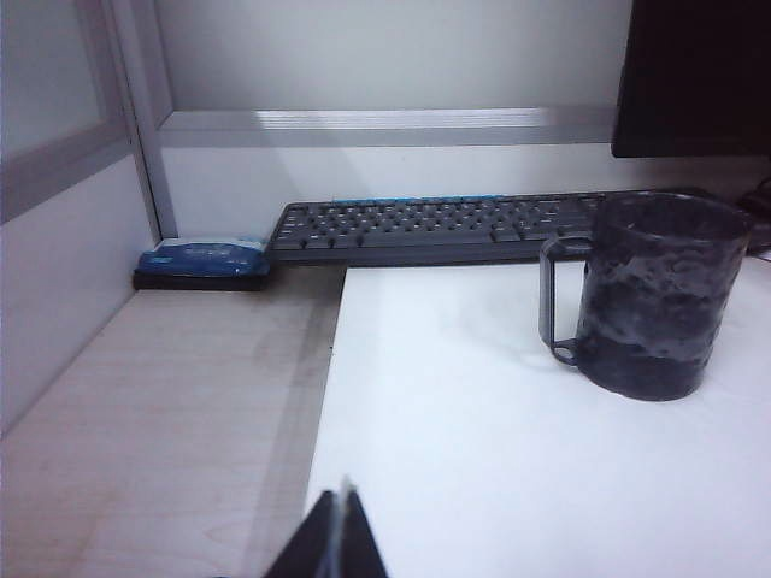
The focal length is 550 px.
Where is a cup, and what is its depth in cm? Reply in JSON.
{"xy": [663, 252], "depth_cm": 26.8}
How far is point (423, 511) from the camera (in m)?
0.241
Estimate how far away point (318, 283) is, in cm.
56.5
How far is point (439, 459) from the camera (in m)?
0.268
